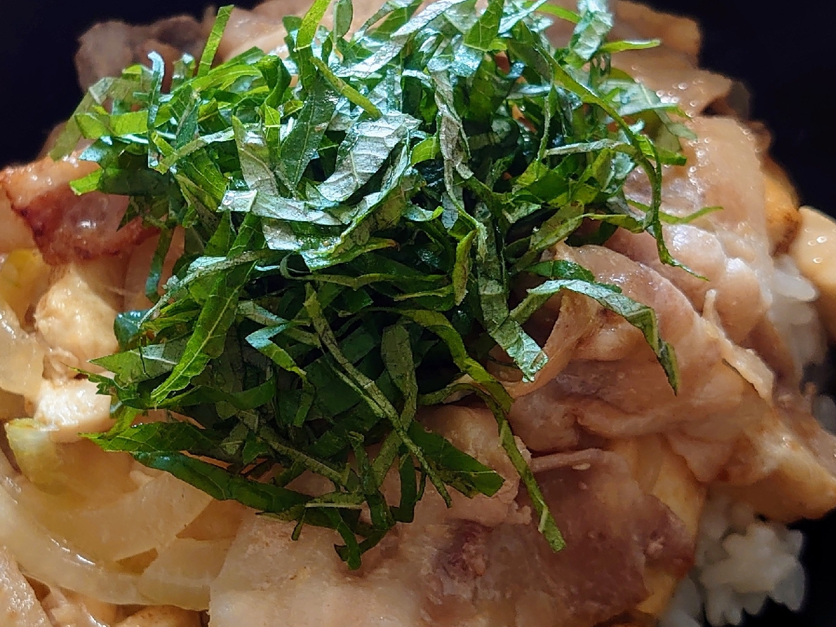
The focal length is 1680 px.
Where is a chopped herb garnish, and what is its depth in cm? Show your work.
Location: (367, 243)
Opposite edges: (132, 453), (608, 14)
Span in pixels = √((608 − 132)² + (453 − 14)²) = 648 px
Actual span ≈ 6.8 cm
Distance from the camera = focal length × actual span / span in pixels = 1680 × 6.8 / 648 = 17.6 cm
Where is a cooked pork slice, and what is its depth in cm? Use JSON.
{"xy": [449, 605], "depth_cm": 17.8}
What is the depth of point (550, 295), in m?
0.175
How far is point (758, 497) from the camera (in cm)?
20.0
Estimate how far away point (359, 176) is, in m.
0.175
